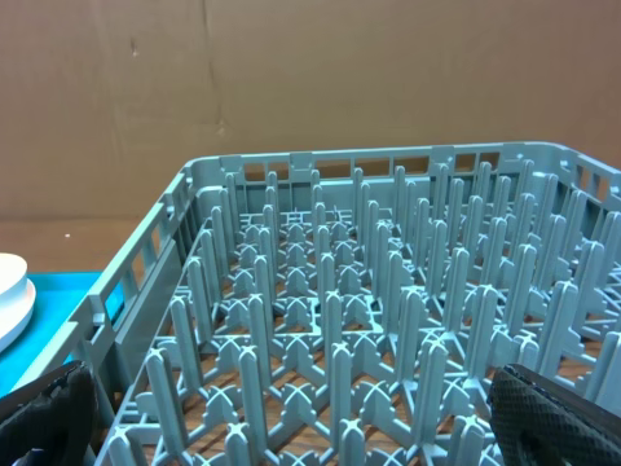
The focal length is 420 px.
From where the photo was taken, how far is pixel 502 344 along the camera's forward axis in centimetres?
32.1

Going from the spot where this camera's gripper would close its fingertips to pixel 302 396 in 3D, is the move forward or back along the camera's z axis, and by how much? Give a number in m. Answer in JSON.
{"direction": "forward", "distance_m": 0.192}

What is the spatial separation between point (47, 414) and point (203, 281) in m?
0.286

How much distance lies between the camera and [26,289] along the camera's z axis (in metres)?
0.389

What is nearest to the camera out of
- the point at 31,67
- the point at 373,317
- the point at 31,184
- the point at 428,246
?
the point at 373,317

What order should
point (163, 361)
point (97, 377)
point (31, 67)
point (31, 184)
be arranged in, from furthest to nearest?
point (31, 184)
point (31, 67)
point (97, 377)
point (163, 361)

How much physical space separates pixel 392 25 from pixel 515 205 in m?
0.284

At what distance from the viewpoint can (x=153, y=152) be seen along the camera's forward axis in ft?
1.943

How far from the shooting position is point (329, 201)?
1.874 feet

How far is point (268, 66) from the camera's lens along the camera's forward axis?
0.542 metres

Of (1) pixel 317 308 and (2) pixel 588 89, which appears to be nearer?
(1) pixel 317 308

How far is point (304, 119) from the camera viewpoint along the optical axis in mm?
570

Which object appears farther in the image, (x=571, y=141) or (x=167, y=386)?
(x=571, y=141)

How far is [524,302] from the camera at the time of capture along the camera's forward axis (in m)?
0.369

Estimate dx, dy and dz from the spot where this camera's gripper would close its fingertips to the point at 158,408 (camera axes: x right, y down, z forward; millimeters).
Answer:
(-85, 68, 146)

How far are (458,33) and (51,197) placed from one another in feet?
2.038

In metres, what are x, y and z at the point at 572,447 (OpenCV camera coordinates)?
(0.044, 0.036, 0.071)

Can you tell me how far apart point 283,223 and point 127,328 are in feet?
0.927

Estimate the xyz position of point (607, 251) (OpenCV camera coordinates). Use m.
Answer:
(0.301, 0.019, 0.436)

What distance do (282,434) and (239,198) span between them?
1.152ft

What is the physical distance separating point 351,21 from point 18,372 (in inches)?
20.13

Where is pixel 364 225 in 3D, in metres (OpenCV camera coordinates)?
(0.064, -0.009, 0.506)

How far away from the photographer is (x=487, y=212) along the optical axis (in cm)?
57.9

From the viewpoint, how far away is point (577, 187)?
0.512 m

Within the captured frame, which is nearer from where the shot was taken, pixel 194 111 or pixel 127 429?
pixel 127 429

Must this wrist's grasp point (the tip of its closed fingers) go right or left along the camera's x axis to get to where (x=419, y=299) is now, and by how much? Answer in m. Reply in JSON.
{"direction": "right", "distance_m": 0.076}

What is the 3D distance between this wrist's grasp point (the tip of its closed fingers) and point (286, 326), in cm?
28.9
